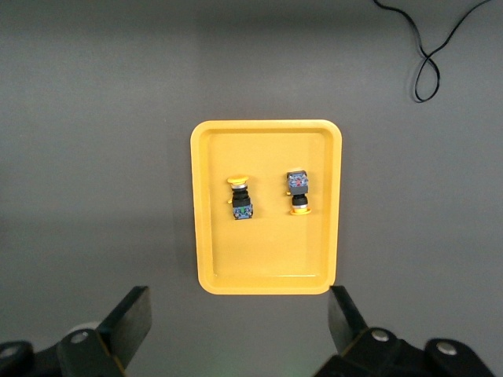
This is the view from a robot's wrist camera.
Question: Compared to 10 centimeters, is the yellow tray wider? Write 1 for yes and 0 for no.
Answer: 1

